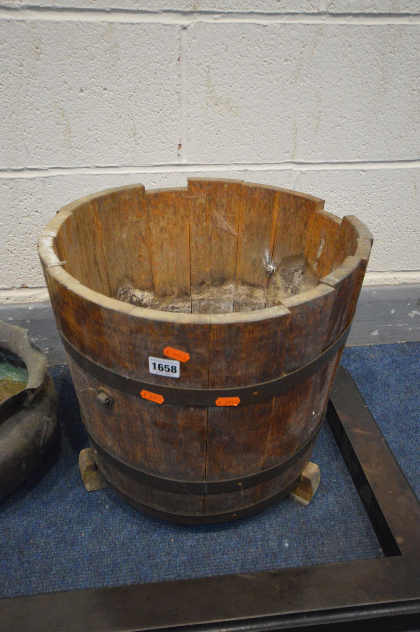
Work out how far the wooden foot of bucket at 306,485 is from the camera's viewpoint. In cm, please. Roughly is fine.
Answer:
It's roughly 74 cm from the lens.
